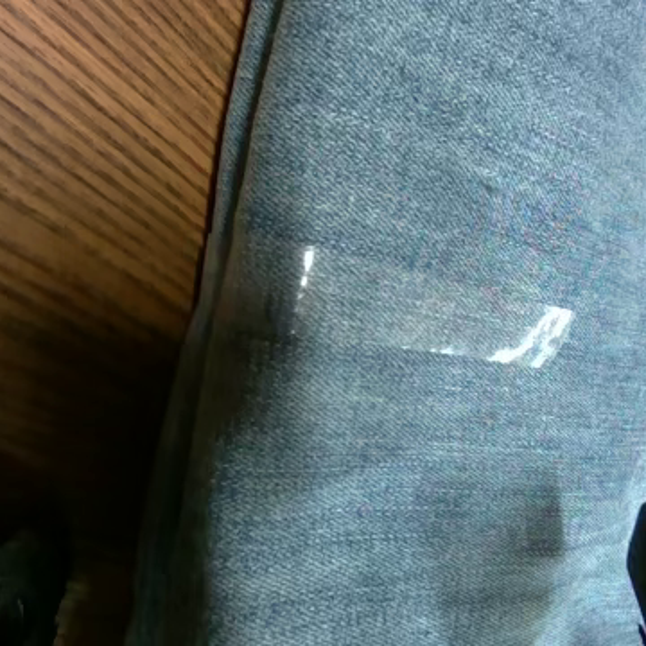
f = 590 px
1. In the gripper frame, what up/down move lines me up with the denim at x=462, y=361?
2.3 cm up
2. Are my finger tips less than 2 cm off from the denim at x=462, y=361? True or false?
false
